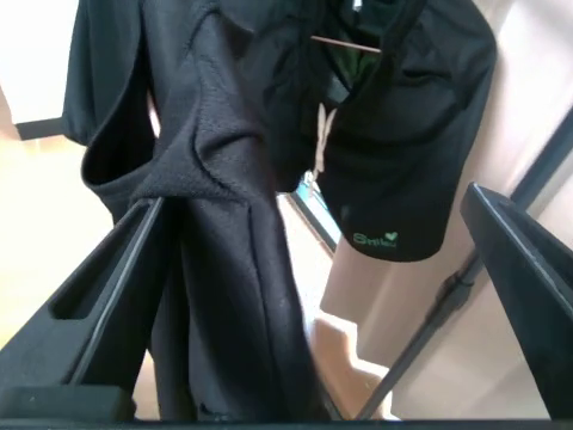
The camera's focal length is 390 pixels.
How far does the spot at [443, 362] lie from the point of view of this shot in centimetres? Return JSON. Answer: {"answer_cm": 87.1}
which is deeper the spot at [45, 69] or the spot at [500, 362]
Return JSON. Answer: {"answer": "spot at [45, 69]"}
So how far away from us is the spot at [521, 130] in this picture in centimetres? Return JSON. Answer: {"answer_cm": 57.7}
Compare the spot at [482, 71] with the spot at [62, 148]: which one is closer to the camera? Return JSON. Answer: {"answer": "spot at [482, 71]"}
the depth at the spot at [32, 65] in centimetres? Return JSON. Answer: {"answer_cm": 147.8}
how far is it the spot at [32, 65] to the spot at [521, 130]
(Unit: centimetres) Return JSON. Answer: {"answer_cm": 166.4}
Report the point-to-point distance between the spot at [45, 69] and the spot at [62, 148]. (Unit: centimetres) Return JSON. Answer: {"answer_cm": 31.5}
